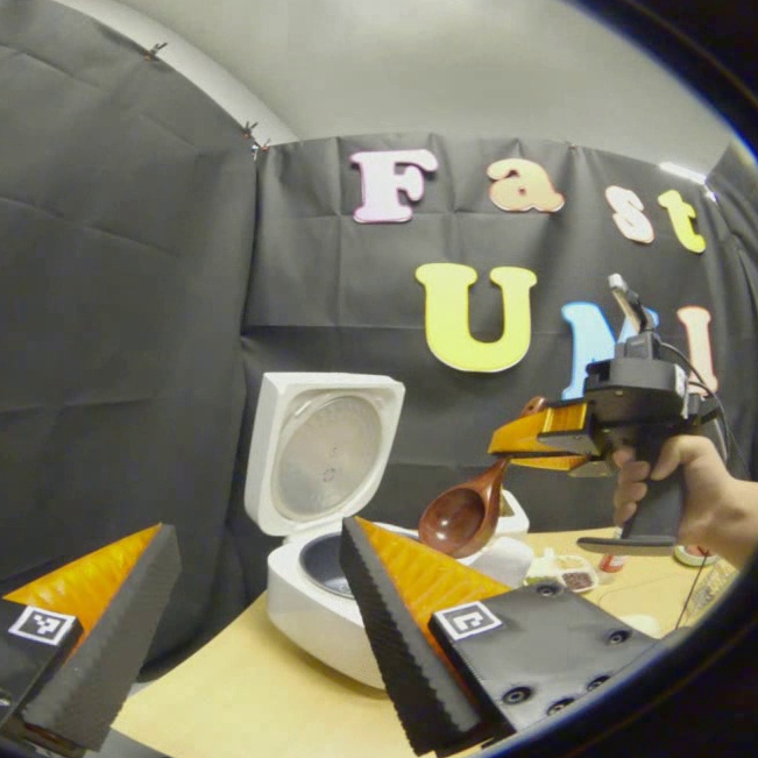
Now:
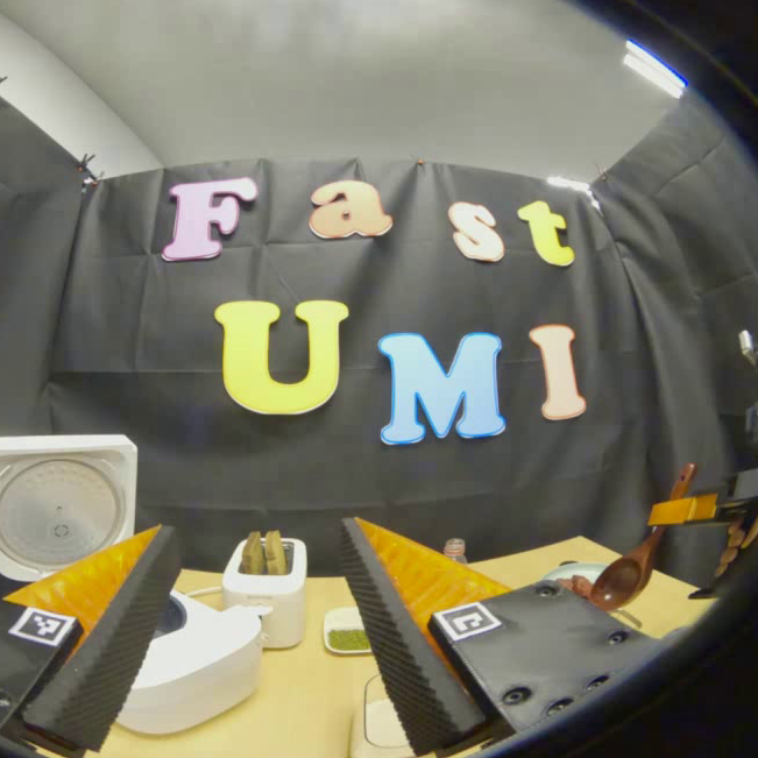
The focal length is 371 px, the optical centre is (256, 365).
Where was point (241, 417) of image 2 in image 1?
[439, 373]
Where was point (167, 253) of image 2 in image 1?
[358, 215]
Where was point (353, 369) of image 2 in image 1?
[540, 333]
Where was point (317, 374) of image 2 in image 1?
[511, 335]
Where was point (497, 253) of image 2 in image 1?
[649, 235]
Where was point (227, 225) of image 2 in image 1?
[414, 192]
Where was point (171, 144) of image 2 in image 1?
[305, 115]
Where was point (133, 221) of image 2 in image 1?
[317, 185]
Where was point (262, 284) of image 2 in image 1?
[455, 249]
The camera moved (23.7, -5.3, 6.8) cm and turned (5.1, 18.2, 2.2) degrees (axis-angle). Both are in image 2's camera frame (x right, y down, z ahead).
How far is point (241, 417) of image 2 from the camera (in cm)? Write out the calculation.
Same point in image 1: (439, 373)
Lens distortion: too large to triangulate
Depth ≈ 94.0 cm
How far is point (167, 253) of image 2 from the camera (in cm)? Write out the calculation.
Same point in image 1: (358, 215)
Lens distortion: too large to triangulate
Depth ≈ 109.6 cm
